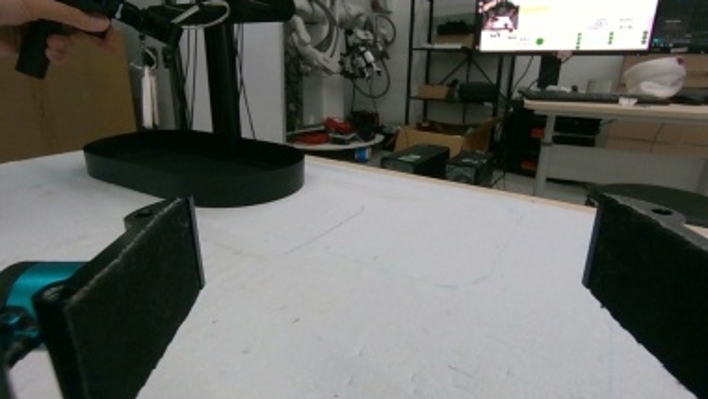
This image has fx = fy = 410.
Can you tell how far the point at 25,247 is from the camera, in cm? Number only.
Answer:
29.4
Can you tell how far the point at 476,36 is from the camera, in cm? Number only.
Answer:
164.6
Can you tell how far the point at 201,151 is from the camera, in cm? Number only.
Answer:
56.8
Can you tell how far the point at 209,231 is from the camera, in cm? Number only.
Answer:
32.7
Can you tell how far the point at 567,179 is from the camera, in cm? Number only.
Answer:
172.5
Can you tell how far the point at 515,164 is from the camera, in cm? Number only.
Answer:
273.8
